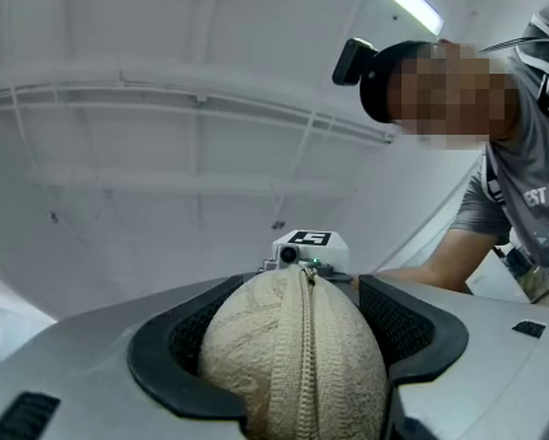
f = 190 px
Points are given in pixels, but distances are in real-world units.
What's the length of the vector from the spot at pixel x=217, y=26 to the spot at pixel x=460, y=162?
About 10.9 feet

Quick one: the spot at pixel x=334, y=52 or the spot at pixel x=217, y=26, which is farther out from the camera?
The spot at pixel x=334, y=52

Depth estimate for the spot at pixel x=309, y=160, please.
About 10.1 feet

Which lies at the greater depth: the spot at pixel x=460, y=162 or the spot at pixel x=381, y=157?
The spot at pixel x=381, y=157

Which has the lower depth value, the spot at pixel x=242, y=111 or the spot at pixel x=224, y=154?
The spot at pixel x=242, y=111

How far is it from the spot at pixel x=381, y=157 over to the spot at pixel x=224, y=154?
About 8.9 feet

